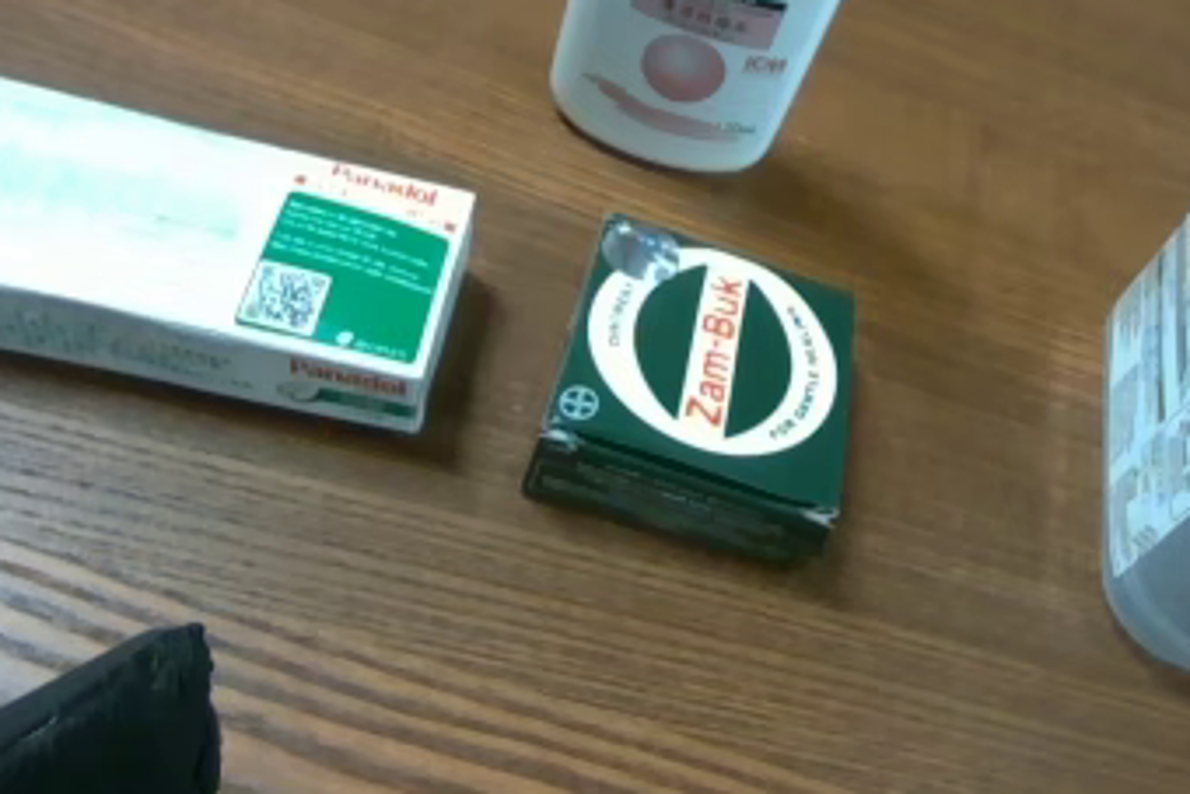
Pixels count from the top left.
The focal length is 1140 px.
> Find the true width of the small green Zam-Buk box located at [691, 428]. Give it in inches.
2.4
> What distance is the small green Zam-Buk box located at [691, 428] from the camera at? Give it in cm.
22.8
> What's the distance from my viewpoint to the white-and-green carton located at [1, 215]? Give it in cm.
20.8
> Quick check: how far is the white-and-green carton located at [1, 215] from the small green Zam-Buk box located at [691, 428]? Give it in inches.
5.3
